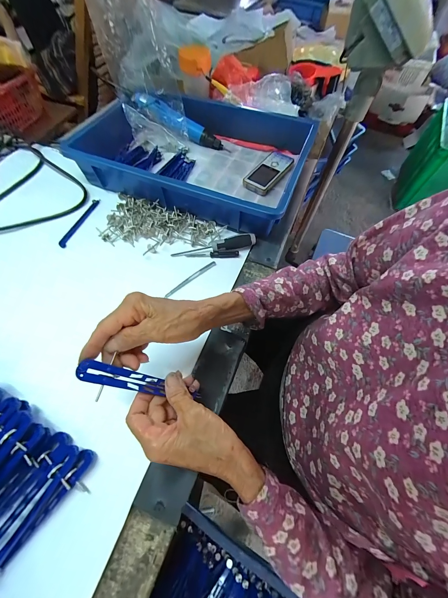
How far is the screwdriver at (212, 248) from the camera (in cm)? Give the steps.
Edge pixels: (173, 256), (254, 234)
Physical span parallel to the image plane: about 14.6 cm
Span in pixels = sqrt((254 - 173)^2 + (256 - 234)^2) = 84 px
Focal length: about 230 px
Distance from the camera = focal length * physical span / span in pixels = 230 * 14.6 / 84 = 40.0 cm
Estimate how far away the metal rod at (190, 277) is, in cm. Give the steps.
Edge pixels: (164, 297), (215, 262)
Physical span parallel to the image plane: about 10.3 cm
Span in pixels = sqrt((215 - 164)^2 + (297 - 262)^2) = 62 px
Distance from the camera = focal length * physical span / span in pixels = 230 * 10.3 / 62 = 38.2 cm
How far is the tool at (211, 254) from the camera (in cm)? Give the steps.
Edge pixels: (184, 255), (239, 254)
Physical span parallel to the image plane: about 9.6 cm
Span in pixels = sqrt((239 - 184)^2 + (255 - 254)^2) = 55 px
Distance from the camera = focal length * physical span / span in pixels = 230 * 9.6 / 55 = 40.1 cm
